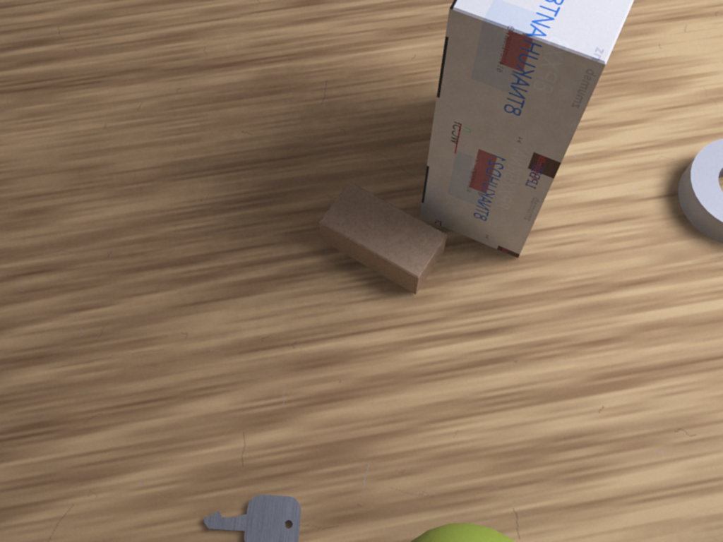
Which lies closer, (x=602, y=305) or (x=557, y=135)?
(x=557, y=135)

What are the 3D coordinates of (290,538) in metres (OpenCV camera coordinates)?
(-0.036, 0.134, 0.366)

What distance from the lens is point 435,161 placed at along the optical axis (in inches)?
15.08

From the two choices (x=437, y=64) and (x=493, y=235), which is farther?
(x=437, y=64)

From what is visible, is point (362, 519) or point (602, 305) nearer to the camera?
point (362, 519)

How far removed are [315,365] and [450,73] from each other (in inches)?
6.93

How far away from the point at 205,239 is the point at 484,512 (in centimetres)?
22.2

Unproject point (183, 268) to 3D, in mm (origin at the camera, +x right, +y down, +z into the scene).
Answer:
(-105, -1, 431)

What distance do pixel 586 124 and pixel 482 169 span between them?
0.138 meters

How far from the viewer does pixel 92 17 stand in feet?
1.671

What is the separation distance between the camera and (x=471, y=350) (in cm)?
40.9

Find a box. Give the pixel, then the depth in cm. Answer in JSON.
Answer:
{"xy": [511, 109], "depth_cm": 32.1}

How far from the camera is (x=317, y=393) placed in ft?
1.311

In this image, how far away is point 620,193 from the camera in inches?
17.73

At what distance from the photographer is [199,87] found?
484 millimetres

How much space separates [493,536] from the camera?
31.8 centimetres

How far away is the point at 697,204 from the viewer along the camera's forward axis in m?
0.429

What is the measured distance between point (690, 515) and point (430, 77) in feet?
0.997
